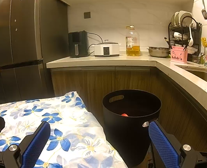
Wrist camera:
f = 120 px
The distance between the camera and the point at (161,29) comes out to 1.3 m.
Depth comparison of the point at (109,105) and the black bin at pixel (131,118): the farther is the point at (109,105).
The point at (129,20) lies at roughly 1.3 m from the camera.
